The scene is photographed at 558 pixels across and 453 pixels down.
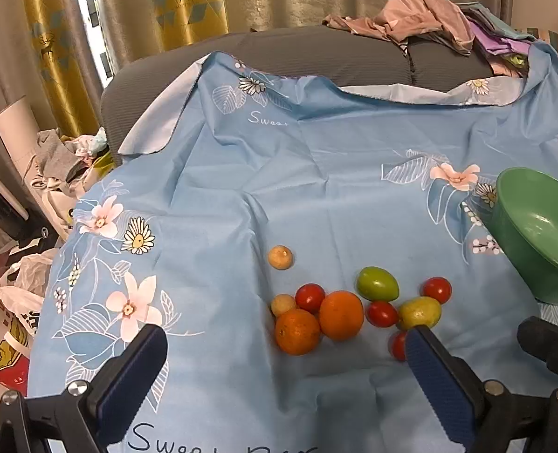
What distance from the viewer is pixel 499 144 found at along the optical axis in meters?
0.478

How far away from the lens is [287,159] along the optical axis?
0.428 meters

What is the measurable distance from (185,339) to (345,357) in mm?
159

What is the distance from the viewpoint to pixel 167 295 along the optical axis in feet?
0.987

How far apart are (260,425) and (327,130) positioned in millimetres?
520

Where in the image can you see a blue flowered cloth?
[288,184]

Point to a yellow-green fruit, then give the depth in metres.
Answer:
[419,313], 0.226 metres

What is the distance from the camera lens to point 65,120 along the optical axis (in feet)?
2.804

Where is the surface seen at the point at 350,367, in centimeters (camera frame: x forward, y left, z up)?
(22.7, -6.4, -12.5)

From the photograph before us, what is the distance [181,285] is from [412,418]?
0.887 feet

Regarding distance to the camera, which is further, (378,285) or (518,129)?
(518,129)

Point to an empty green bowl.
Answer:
(552, 230)

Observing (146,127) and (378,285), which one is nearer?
(378,285)

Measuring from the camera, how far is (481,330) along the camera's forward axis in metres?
0.205

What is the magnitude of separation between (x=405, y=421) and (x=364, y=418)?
0.114 feet

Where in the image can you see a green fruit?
(377, 283)

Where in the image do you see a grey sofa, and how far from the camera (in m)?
(334, 52), 0.564 m

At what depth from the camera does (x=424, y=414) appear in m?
0.164

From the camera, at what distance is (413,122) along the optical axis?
550 millimetres

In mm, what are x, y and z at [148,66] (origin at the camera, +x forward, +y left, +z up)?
(559, 315, 389)

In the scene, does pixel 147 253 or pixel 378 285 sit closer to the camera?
pixel 378 285

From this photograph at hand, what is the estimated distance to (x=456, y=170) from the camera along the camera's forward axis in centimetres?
40.7
